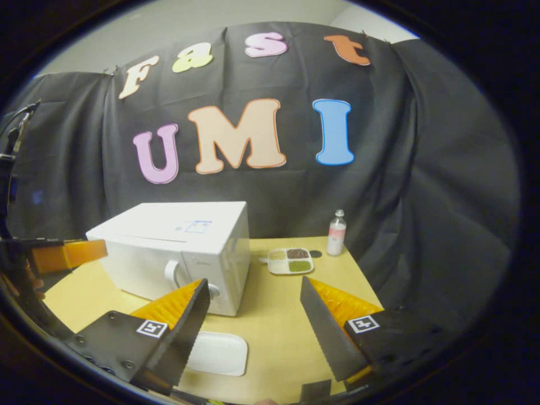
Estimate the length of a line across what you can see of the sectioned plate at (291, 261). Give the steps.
True size ≈ 16.7 cm
Edges: (266, 263), (313, 260)
Apparent size = √((313 - 266)² + (263 - 260)²) = 47 px
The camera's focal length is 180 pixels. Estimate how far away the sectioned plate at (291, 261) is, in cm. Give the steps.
Distance from the camera = focal length × true size / apparent size = 180 × 16.7 / 47 = 64.0 cm
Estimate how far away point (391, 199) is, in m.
0.643
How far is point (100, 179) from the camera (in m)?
0.806
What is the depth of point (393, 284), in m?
0.664
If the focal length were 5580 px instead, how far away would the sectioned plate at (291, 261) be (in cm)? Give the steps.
Distance from the camera = focal length × true size / apparent size = 5580 × 16.7 / 47 = 1982.7 cm
